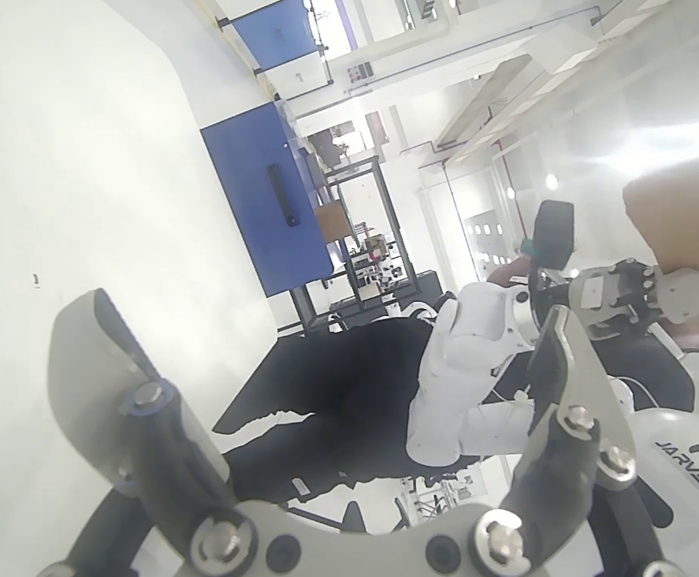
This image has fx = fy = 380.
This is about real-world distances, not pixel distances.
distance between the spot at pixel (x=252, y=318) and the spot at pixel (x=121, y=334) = 622 mm.
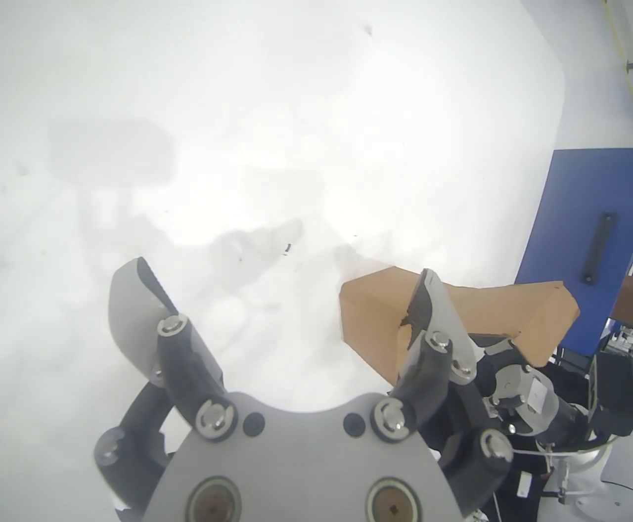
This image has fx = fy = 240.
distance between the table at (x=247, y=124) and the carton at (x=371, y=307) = 185 mm.
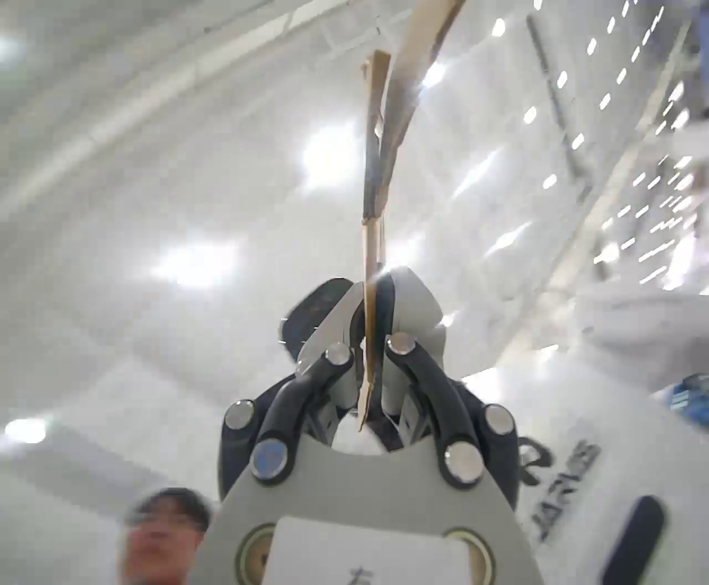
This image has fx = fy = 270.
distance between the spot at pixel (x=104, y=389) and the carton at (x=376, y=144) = 5227 mm.
